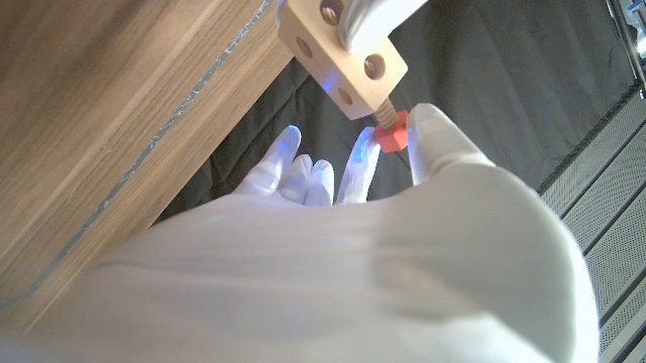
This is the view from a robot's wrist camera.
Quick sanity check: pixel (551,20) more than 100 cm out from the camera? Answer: no
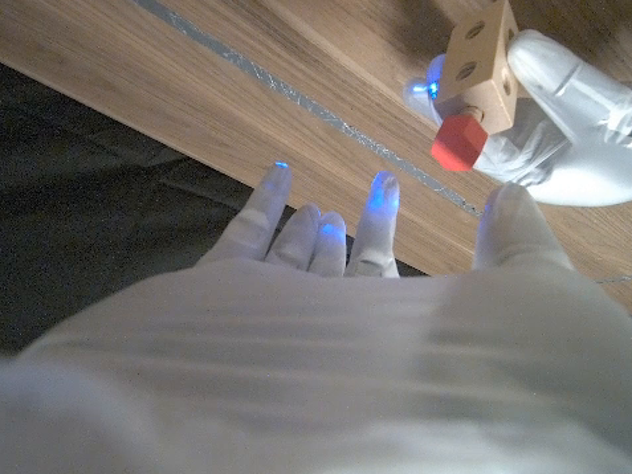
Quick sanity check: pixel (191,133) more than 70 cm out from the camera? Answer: no
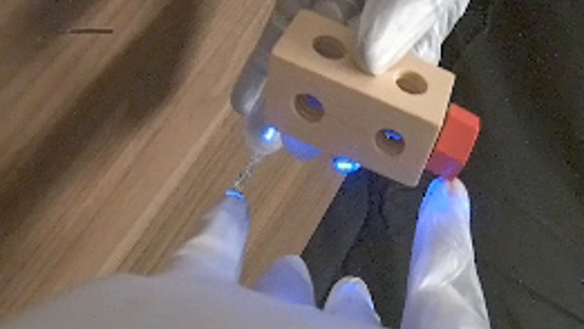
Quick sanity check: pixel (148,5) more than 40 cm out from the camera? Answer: no
